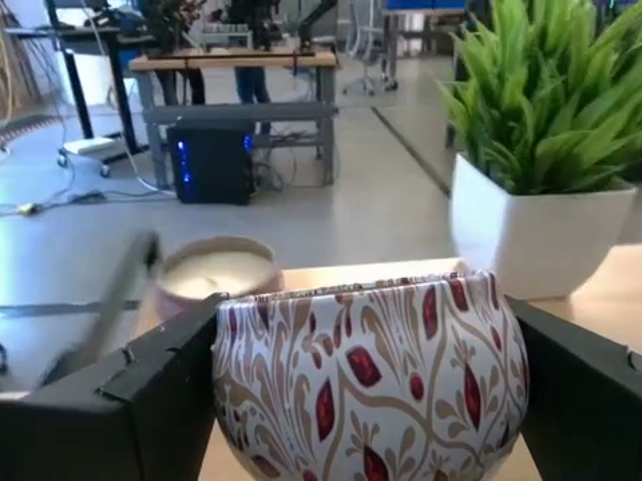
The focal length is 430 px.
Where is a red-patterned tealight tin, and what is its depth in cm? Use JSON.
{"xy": [361, 374], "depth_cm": 6.9}
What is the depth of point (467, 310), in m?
0.075
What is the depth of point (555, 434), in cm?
7.8
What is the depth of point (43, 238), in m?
2.193
